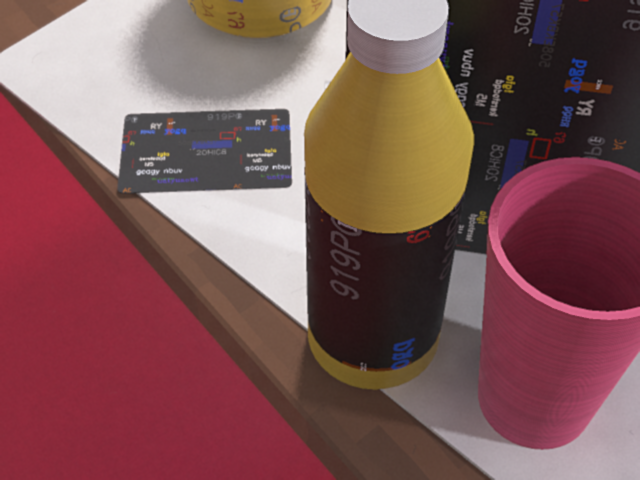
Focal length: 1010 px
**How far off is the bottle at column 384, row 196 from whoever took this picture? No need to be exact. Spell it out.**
Three hundred twenty-eight millimetres

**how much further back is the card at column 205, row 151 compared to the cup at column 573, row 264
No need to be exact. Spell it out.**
One hundred eighteen millimetres

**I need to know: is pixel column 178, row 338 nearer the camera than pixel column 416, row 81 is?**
Nope

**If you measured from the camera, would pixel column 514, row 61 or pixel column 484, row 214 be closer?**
Pixel column 514, row 61

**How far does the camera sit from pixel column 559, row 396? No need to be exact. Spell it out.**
Three hundred sixty-six millimetres

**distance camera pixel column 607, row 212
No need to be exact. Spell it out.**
Three hundred sixty-seven millimetres

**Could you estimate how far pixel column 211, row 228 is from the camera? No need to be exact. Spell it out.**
Four hundred eighty-one millimetres

